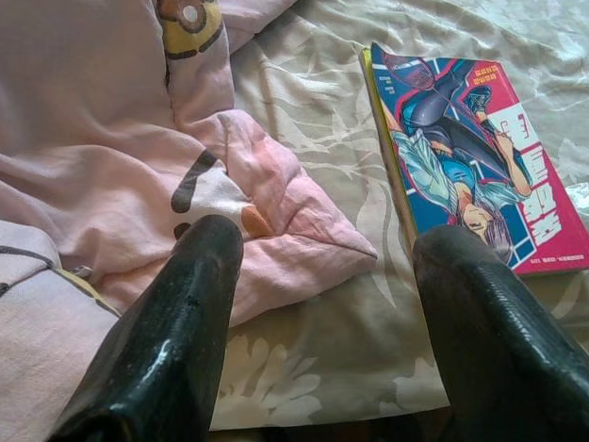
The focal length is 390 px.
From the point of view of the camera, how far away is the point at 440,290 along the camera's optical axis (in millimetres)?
85

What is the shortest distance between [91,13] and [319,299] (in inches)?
8.00

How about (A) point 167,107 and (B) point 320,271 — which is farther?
(A) point 167,107

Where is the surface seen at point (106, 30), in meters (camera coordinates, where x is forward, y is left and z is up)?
(0.204, 0.101, 0.102)

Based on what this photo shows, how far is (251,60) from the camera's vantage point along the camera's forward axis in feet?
1.039

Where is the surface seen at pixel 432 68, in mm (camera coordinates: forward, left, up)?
(354, -128, 143)

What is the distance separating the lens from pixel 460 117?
1.090ft

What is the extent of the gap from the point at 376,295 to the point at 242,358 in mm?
96

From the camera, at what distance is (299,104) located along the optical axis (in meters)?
0.307

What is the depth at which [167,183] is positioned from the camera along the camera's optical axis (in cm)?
23.0

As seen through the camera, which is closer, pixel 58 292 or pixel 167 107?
pixel 58 292

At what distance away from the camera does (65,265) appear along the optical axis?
0.666 ft

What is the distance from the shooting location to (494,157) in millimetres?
318

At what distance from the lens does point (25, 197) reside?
190 mm

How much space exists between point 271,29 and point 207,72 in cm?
11.0

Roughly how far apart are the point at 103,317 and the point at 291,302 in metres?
0.109

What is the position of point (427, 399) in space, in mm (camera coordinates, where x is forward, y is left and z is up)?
(269, -95, -128)

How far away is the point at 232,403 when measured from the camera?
0.764 feet

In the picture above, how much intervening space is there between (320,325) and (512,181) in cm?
20.2

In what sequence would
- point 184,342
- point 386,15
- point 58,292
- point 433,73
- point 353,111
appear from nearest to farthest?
point 184,342
point 58,292
point 353,111
point 433,73
point 386,15

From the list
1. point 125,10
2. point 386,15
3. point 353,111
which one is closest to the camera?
point 125,10

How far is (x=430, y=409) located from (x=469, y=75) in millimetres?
298

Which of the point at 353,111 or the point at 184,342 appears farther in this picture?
the point at 353,111
